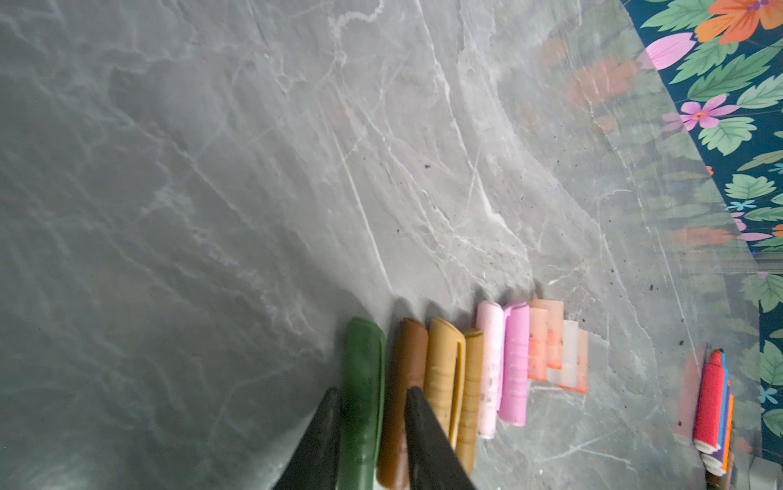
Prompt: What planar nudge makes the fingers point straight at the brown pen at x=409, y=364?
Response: The move is 14 mm right and 1 mm up.

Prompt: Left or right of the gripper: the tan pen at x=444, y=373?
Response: Going by the photo, right.

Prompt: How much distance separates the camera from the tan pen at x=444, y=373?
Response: It's about 116 mm away.

